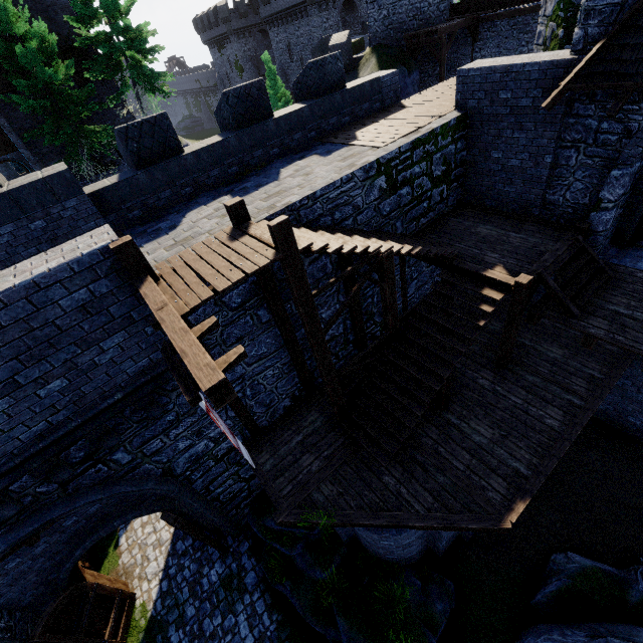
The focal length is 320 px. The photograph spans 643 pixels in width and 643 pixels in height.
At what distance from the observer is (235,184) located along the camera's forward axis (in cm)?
915

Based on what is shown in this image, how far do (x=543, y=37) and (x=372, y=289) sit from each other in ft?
38.8

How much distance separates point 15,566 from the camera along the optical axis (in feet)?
26.3

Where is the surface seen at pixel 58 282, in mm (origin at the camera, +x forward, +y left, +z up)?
(4855, 3968, 584)

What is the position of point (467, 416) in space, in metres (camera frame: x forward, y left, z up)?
(8.99, -4.09, -2.66)

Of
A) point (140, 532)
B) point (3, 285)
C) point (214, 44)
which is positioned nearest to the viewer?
point (3, 285)

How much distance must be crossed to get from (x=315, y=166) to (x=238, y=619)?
1367 cm

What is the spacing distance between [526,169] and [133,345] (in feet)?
36.1

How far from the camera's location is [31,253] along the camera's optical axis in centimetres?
730

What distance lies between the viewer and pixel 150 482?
26.5 ft

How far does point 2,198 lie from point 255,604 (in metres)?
12.7

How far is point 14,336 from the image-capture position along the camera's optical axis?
4805mm

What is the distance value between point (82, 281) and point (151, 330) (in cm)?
138

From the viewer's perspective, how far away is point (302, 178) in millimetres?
8328

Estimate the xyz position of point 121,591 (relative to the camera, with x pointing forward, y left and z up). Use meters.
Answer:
(10.48, 6.53, -8.79)

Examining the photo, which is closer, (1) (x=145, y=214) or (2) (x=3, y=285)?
(2) (x=3, y=285)

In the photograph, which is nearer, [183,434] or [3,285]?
[3,285]

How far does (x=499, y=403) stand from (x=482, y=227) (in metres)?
5.31

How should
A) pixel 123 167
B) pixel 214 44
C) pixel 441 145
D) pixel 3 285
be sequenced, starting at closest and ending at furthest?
pixel 3 285, pixel 441 145, pixel 123 167, pixel 214 44

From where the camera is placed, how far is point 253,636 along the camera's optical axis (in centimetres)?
948

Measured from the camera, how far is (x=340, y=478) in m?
8.54

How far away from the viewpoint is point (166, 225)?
26.1 ft

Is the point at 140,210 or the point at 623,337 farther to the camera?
the point at 140,210
